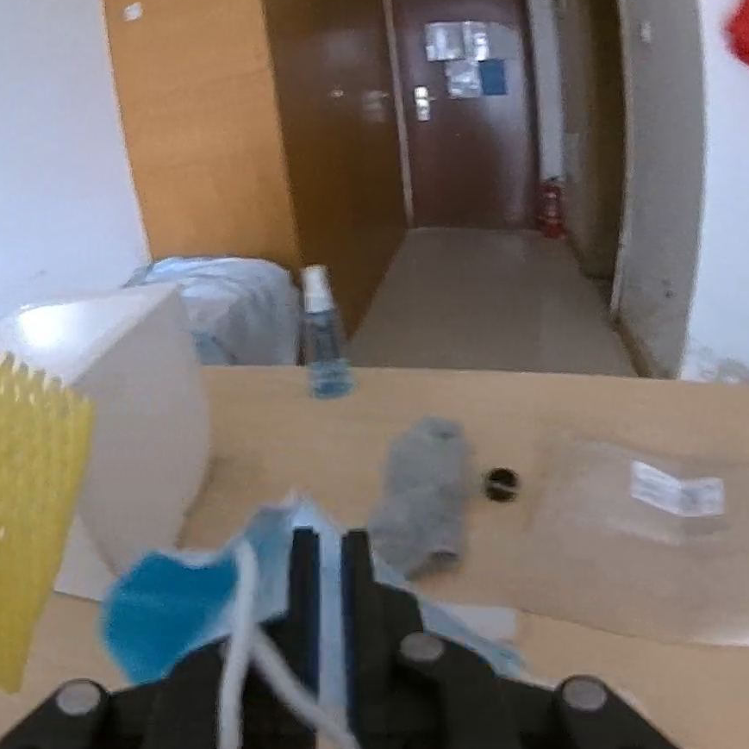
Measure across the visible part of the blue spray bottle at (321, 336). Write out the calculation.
Actual span: about 12.9 cm
Endpoints: (307, 266), (333, 397)
Span in pixels = sqrt((333 - 307)^2 + (397 - 266)^2) = 134 px
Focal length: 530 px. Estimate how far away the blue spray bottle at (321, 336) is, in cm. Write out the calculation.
Distance from the camera = focal length * actual span / span in pixels = 530 * 12.9 / 134 = 51.0 cm
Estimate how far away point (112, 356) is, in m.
0.291
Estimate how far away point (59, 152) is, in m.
1.300
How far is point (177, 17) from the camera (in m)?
1.292
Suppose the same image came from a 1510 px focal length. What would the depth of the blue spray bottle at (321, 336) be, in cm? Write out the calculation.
Distance from the camera = focal length * actual span / span in pixels = 1510 * 12.9 / 134 = 145.4 cm
